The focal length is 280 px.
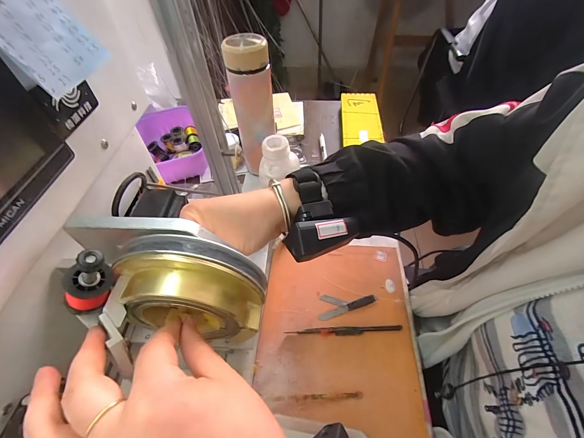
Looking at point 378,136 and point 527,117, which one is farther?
point 378,136

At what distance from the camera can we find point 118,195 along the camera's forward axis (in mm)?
313

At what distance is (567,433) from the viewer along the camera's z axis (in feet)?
0.568

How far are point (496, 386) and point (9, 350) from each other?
1.261ft

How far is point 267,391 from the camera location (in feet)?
1.038

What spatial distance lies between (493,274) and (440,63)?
1.343 m

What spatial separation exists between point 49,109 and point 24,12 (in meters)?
0.061

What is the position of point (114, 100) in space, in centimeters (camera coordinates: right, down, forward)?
(-18.3, -12.2, 29.7)

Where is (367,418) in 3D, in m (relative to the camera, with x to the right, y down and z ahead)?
(0.079, 0.207, 0.294)

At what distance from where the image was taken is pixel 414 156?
0.287 meters

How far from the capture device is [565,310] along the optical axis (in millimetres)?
185

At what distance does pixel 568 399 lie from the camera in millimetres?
178

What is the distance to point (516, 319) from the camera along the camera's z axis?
0.215 m

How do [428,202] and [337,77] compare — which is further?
[337,77]

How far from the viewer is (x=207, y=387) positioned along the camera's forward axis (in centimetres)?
15.7

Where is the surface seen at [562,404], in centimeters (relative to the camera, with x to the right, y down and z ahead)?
(17.5, 12.0, 18.0)

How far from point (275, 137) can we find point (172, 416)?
0.356 meters

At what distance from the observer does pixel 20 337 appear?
232mm

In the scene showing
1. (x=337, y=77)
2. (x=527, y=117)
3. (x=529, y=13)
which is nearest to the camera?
(x=527, y=117)

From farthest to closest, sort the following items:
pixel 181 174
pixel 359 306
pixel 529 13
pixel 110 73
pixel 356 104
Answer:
pixel 529 13 > pixel 356 104 > pixel 181 174 > pixel 359 306 > pixel 110 73

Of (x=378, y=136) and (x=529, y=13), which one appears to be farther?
(x=529, y=13)

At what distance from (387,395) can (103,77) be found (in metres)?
0.443

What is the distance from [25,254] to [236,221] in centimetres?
14.9
